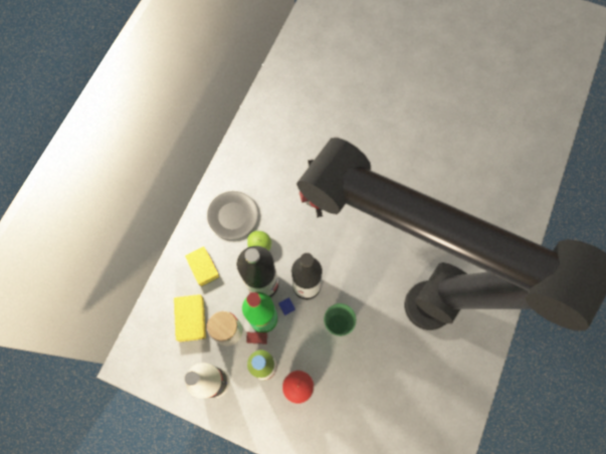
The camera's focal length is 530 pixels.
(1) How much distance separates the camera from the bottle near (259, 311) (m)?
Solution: The distance from the camera to the bottle near (259, 311) is 1.21 metres.
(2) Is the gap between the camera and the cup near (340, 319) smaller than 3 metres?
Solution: Yes
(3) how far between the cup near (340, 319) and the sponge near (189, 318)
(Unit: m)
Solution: The Euclidean distance from the cup near (340, 319) to the sponge near (189, 318) measures 0.40 metres.
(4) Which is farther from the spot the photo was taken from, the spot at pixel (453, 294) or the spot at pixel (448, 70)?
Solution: Depth comparison of the spot at pixel (453, 294) and the spot at pixel (448, 70): the farther is the spot at pixel (448, 70).
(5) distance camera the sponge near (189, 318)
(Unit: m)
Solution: The estimated depth of the sponge near (189, 318) from the camera is 1.40 metres.
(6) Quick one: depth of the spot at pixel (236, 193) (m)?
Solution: Seen from the camera, the spot at pixel (236, 193) lies at a depth of 1.53 metres.
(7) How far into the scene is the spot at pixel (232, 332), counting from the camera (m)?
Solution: The camera sees the spot at pixel (232, 332) at a depth of 1.32 metres.
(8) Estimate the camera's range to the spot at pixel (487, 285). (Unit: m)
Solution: The camera sees the spot at pixel (487, 285) at a depth of 1.02 metres.
